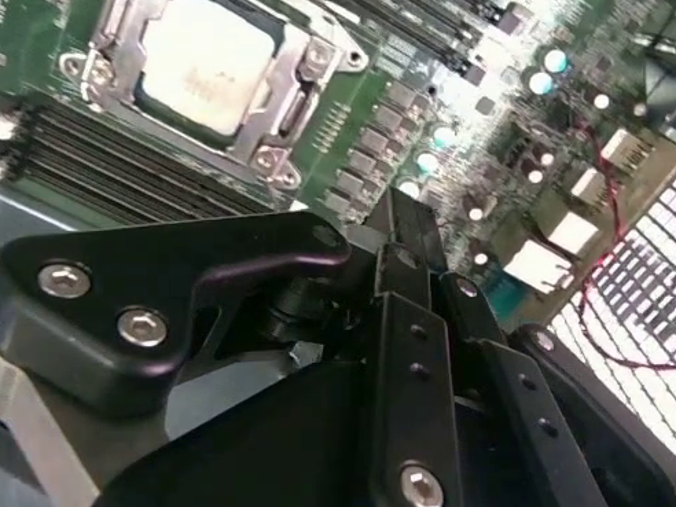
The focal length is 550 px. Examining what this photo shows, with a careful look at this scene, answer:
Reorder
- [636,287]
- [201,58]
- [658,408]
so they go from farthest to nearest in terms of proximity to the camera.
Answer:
[201,58] > [636,287] > [658,408]

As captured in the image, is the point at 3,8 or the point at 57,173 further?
the point at 57,173

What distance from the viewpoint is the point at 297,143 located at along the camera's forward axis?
0.226m

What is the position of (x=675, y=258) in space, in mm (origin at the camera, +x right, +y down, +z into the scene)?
(110, 2, 171)

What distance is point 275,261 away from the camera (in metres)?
0.099

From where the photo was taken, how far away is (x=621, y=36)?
0.658 feet

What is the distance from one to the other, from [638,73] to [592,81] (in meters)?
0.018

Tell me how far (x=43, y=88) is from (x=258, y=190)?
0.094m

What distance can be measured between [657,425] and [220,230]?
0.445 feet

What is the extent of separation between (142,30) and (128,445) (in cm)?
17.7

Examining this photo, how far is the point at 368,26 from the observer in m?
0.204

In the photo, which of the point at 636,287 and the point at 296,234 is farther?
the point at 636,287

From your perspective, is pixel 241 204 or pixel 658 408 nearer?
pixel 658 408

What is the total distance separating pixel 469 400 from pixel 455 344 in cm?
1.4

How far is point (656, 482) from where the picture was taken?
0.285 feet

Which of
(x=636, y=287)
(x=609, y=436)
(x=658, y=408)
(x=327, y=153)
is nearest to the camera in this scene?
(x=609, y=436)

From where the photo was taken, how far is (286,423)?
0.072m

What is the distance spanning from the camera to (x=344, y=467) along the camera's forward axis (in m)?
0.069

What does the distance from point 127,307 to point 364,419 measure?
3.5 centimetres

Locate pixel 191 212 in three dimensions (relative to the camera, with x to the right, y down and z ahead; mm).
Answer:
(-64, -18, 243)

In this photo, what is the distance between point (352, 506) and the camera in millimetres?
63

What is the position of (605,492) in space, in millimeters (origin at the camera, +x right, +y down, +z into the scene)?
(48, 43, 95)

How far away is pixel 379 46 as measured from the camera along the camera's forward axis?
0.207 metres
